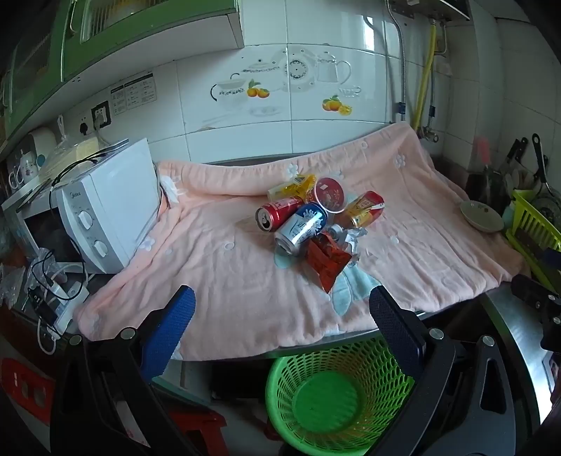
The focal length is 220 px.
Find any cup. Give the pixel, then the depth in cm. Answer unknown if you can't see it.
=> column 329, row 194, 49 centimetres
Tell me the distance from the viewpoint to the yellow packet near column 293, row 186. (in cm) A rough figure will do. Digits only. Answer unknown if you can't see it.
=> 52
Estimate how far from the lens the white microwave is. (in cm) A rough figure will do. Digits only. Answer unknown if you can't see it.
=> 33
